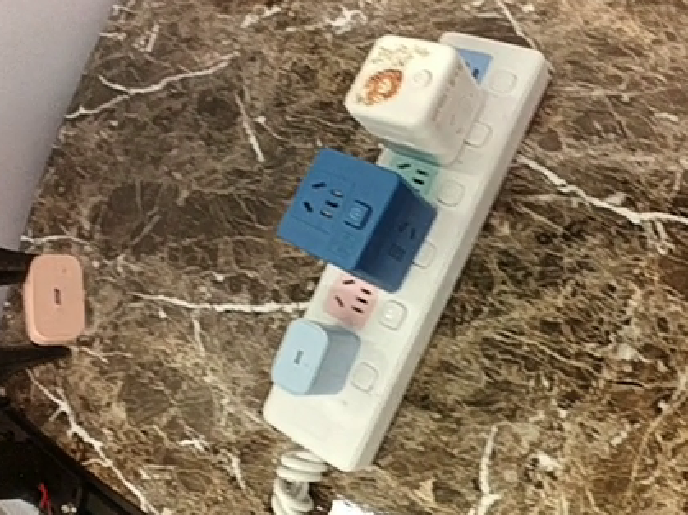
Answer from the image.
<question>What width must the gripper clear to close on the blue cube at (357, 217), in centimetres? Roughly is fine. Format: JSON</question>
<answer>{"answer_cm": 8}</answer>
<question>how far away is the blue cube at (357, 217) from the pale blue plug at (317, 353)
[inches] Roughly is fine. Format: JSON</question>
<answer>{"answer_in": 3}</answer>
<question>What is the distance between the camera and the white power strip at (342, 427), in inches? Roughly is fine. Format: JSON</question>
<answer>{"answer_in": 14}</answer>
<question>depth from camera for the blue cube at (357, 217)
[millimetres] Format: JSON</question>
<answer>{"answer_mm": 293}</answer>
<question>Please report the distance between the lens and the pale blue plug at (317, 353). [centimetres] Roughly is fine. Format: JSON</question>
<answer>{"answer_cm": 31}</answer>
